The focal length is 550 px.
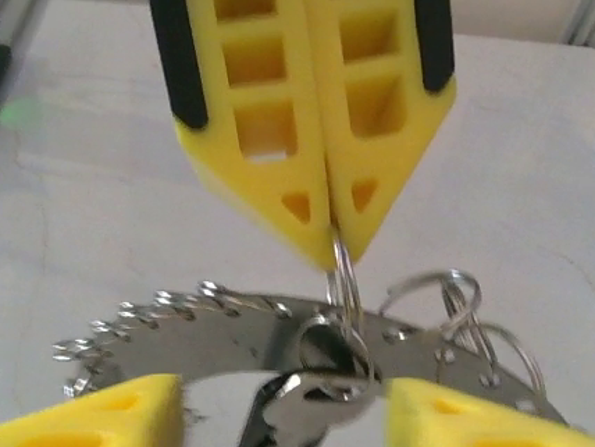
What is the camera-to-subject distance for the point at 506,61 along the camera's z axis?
66.2cm

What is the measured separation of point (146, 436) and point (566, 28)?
0.900 metres

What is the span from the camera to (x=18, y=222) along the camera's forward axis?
12.92 inches

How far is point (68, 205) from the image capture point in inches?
13.63

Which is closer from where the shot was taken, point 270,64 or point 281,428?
point 270,64

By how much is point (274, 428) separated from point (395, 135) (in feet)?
0.227

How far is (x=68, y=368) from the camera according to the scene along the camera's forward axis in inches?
10.37

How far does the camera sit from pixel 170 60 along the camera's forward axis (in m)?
0.091

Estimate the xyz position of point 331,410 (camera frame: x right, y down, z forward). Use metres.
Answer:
(0.007, 0.039, 0.117)

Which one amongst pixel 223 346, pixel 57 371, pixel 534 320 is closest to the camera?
pixel 223 346

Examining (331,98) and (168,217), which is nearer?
(331,98)

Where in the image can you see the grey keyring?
[231, 334]

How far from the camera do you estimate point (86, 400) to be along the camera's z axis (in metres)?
0.080

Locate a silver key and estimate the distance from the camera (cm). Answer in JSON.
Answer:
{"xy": [294, 415], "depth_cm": 11.8}

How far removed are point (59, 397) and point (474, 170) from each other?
0.359 meters

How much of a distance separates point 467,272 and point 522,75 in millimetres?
372

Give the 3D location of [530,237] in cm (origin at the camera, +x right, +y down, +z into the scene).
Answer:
(17.1, 1.0, 40.8)

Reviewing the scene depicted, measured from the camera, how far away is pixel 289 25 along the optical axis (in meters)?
0.092

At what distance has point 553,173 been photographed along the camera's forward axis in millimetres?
483
